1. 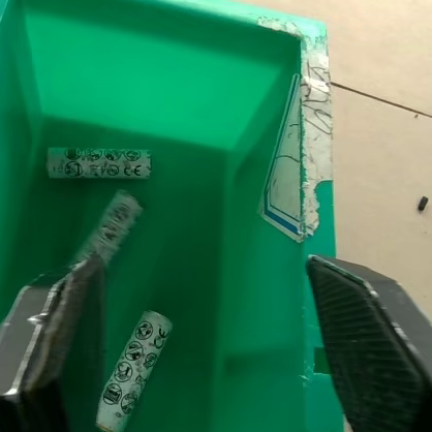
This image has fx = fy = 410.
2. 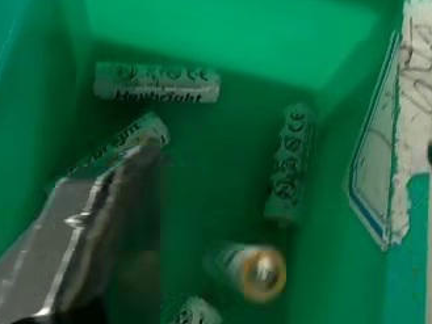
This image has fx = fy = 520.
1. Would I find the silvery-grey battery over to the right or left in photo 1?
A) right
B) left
B)
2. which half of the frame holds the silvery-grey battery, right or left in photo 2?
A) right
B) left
B)
